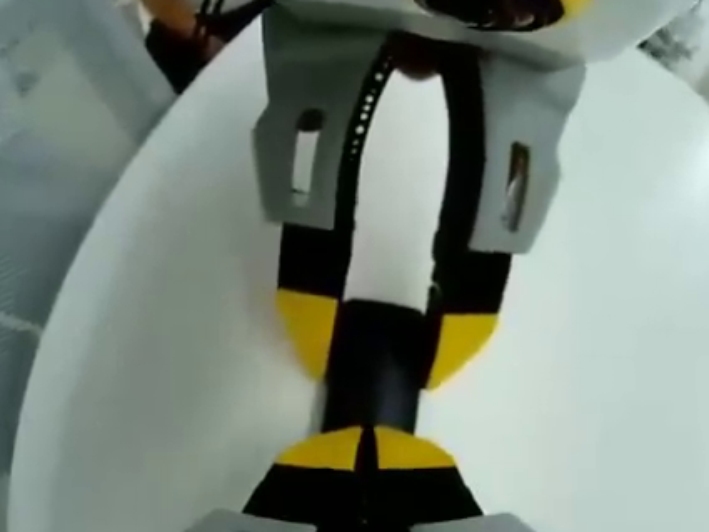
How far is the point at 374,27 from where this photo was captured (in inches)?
2.91

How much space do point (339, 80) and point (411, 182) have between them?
0.385ft

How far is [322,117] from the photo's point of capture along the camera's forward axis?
93 millimetres

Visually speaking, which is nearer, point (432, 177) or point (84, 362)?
point (84, 362)

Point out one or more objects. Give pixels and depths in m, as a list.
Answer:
- remote (377, 359): 0.137 m
- white table (628, 329): 0.168 m

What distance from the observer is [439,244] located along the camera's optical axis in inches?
4.61

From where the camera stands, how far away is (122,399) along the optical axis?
0.433 feet

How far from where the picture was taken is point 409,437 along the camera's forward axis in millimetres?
100

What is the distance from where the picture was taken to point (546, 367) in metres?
0.156

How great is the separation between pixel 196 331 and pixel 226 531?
11.5 centimetres

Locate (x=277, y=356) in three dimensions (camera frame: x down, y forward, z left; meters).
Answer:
(0.040, 0.150, 0.034)

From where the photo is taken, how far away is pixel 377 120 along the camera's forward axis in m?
0.216

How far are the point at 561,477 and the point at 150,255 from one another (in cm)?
24.1

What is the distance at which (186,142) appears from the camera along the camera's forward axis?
19.6 cm

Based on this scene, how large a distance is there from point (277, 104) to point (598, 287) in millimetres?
201

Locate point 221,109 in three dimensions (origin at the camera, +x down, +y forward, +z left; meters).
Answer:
(-0.106, 0.211, 0.092)

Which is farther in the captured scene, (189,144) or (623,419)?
(189,144)

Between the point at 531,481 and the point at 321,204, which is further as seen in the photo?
the point at 531,481
